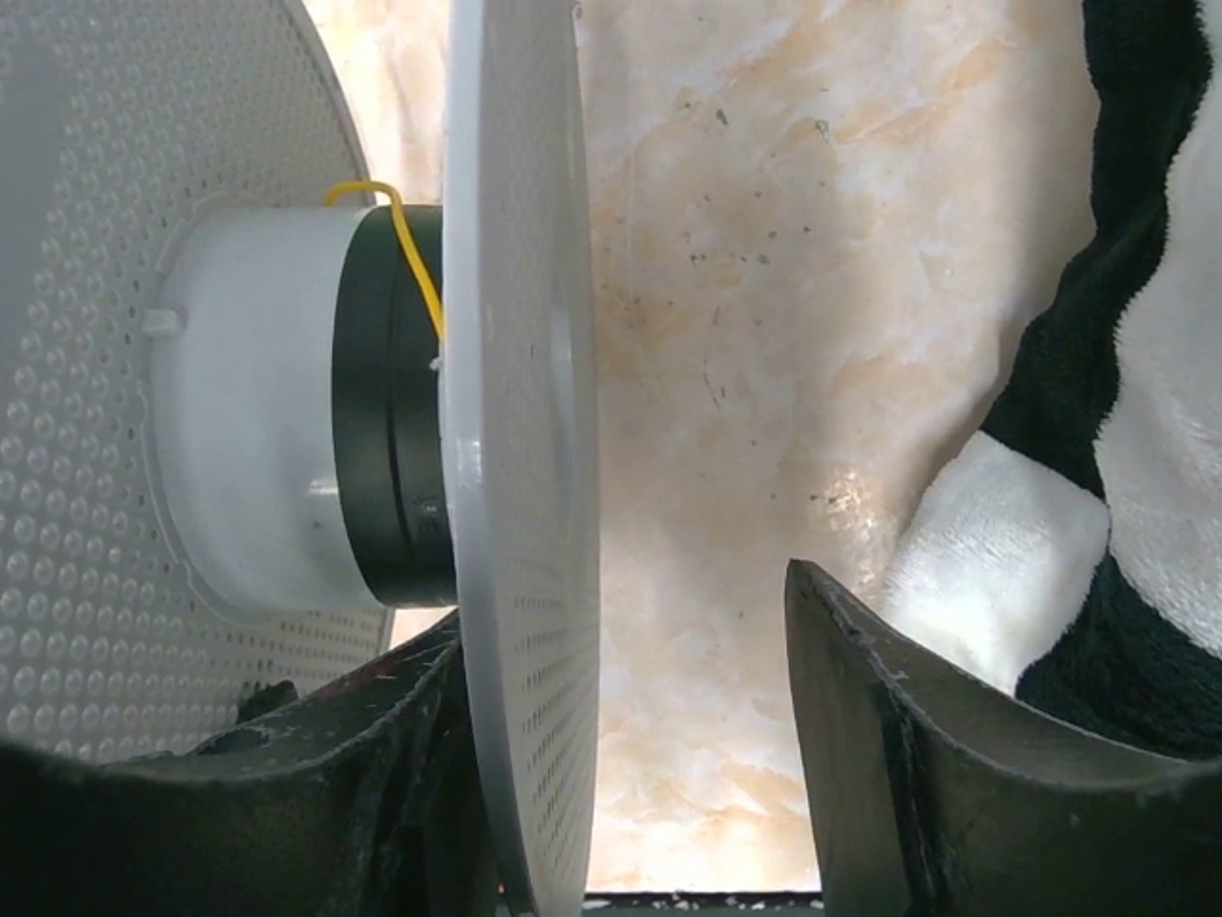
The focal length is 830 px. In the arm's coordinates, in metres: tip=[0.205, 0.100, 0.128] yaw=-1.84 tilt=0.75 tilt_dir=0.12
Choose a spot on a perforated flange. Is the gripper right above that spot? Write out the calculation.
Perforated flange: at (84, 119)
Going straight down, the gripper lands at: (793, 465)
Offset right in the image ~ -0.063 m
Offset up in the image ~ 0.072 m
Image right, in the arm's axes = (cos(yaw), sin(yaw)) = (cos(-1.84), sin(-1.84)) = (-0.266, -0.964)
Image up, in the arm's axes = (-sin(yaw), cos(yaw)) = (0.964, -0.266)
Move = offset right * image right + offset up * image up = -0.063 * (-0.266, -0.964) + 0.072 * (0.964, -0.266) = (0.086, 0.042) m
New position = tip + move = (0.205, 0.100) + (0.086, 0.042) = (0.291, 0.142) m
Length of the move = sqrt(0.086**2 + 0.042**2) = 0.096 m
Lined up (within 0.02 m)? 0.096 >= 0.02, so no
